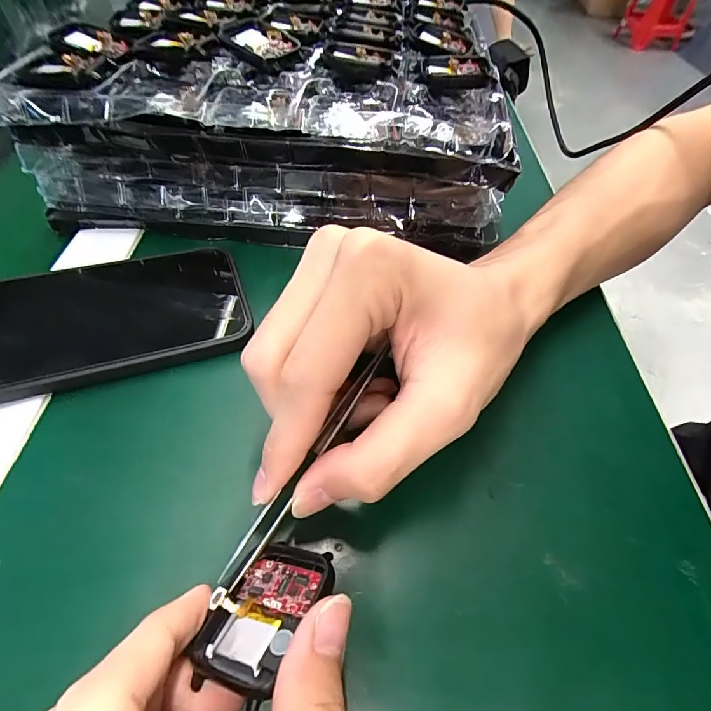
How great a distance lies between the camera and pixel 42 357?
20.2cm

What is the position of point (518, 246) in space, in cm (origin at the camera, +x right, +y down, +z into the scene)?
(8.4, -5.7, 21.8)

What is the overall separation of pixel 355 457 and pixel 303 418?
0.022 meters

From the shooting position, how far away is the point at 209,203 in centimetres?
26.2

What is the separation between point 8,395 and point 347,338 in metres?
0.164

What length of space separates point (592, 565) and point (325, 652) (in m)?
0.113

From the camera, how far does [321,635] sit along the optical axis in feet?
0.394

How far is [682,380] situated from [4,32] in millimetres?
1756

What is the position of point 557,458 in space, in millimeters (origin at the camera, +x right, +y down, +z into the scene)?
(93, 47, 194)

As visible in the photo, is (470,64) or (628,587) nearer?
(628,587)

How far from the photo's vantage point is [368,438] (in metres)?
0.144

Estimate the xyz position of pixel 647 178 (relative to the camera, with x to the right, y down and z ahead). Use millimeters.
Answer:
(181, -109, 259)

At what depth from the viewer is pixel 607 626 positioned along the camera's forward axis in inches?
6.10

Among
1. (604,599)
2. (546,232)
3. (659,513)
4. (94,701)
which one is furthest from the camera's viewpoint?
(546,232)

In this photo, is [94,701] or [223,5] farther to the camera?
[223,5]

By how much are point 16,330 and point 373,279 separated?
0.190 m

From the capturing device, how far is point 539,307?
0.627 ft

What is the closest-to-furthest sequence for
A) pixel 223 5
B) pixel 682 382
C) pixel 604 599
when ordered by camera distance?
pixel 604 599 → pixel 223 5 → pixel 682 382

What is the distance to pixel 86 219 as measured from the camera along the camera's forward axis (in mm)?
271

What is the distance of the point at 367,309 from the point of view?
0.454ft

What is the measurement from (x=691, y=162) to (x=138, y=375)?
1.184 ft

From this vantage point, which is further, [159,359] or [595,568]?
[159,359]

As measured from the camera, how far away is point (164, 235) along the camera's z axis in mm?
279
